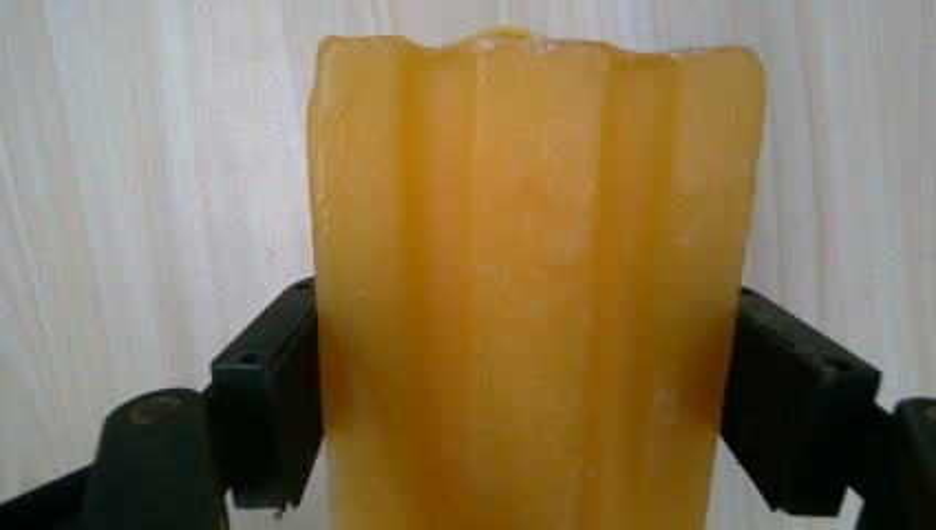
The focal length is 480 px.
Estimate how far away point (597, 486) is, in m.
0.08
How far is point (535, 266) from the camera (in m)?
0.07
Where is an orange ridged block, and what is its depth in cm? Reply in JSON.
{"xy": [535, 164], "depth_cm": 6.9}
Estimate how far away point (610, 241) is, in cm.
7.2
